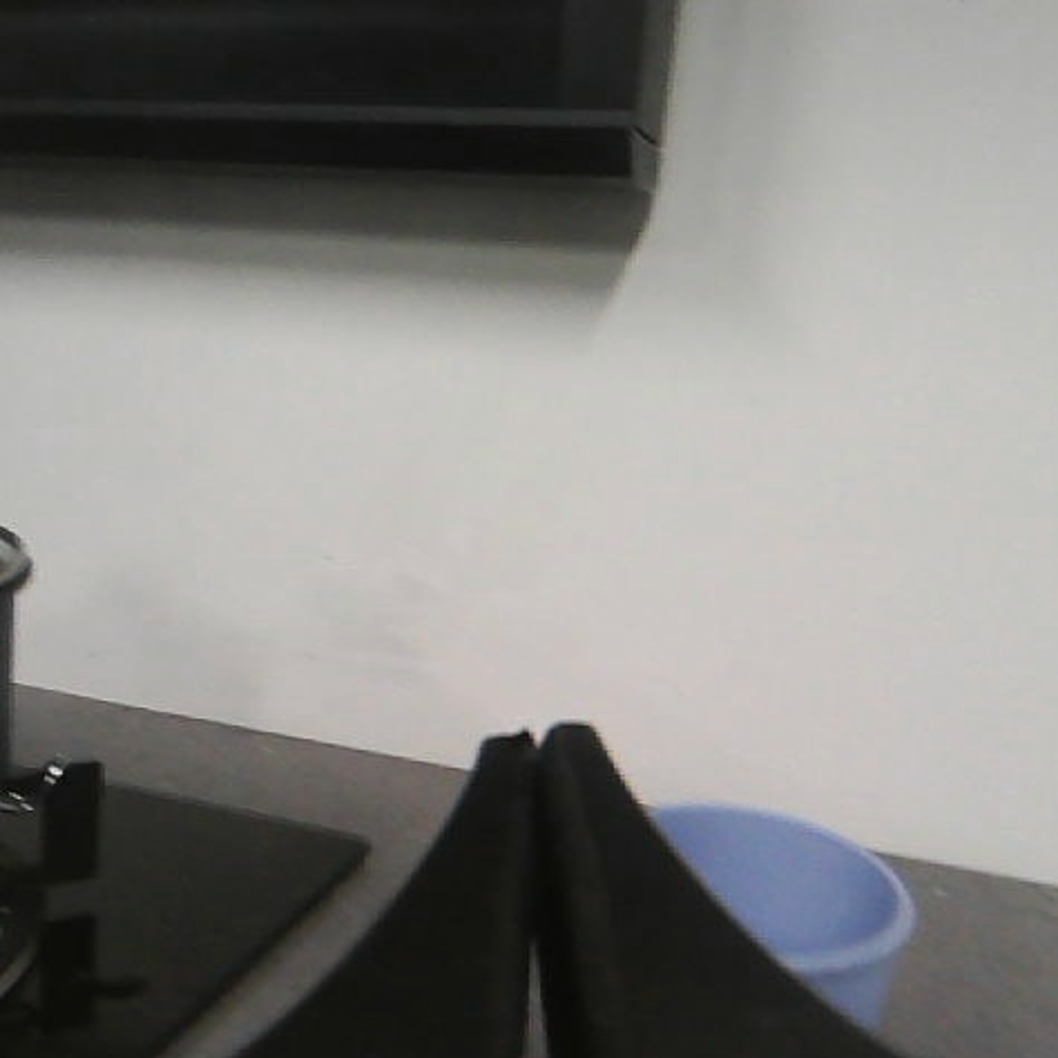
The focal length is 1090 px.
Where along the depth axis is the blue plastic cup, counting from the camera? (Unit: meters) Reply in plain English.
The blue plastic cup appears at a camera distance of 0.296 meters.

